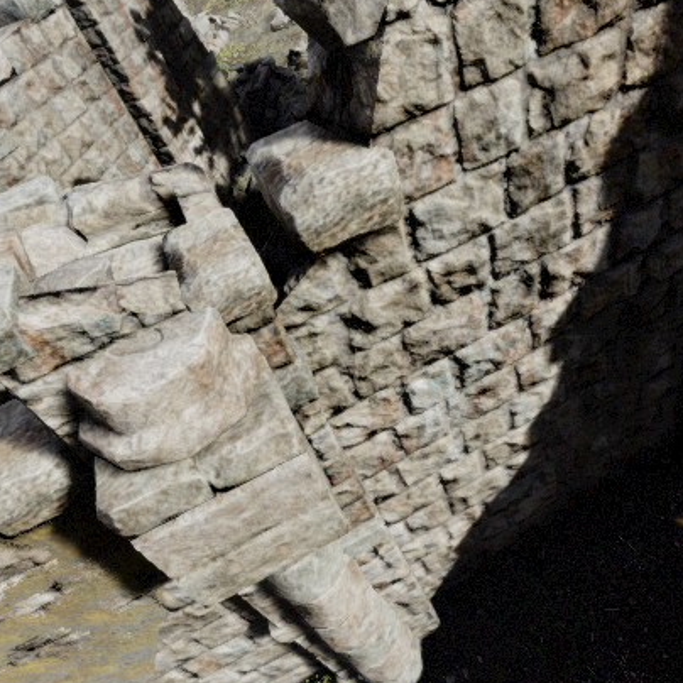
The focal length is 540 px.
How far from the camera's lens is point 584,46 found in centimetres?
294

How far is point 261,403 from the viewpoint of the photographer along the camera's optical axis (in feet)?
9.01

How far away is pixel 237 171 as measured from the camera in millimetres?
13248

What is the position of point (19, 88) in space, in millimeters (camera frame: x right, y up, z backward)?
(-4717, 3710, -7520)

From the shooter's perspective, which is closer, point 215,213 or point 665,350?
point 215,213

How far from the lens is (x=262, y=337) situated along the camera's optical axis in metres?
2.92

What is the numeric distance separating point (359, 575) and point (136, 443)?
297 centimetres

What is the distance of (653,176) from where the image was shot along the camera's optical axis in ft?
12.5

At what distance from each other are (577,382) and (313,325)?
2.96 metres

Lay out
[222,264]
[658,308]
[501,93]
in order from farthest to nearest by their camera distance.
[658,308] → [501,93] → [222,264]

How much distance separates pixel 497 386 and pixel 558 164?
1942 millimetres

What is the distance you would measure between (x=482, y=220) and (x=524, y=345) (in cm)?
142

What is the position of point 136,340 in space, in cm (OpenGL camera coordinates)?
(-100, 1, -260)

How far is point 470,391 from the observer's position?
14.9ft

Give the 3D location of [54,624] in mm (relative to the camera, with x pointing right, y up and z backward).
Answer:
(-2221, -2176, -4301)

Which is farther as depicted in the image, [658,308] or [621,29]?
[658,308]

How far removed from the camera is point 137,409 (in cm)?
244

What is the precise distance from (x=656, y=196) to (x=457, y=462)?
9.05 feet

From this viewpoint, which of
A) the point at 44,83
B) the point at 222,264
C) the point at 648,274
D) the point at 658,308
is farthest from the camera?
the point at 44,83

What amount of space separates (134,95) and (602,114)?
8.69 m

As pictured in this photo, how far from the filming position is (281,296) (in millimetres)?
3225

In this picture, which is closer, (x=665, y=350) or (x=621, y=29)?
(x=621, y=29)

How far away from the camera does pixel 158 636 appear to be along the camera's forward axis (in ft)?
16.4
